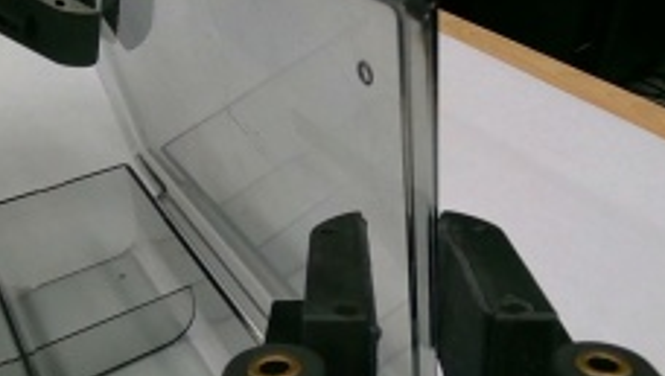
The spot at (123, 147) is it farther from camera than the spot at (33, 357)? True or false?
True

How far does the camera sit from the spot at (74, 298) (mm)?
Approximately 259 millimetres

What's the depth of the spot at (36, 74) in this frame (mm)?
Approximately 419 millimetres

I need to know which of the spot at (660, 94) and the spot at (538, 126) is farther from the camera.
The spot at (660, 94)

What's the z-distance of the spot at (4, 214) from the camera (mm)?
Approximately 238 millimetres

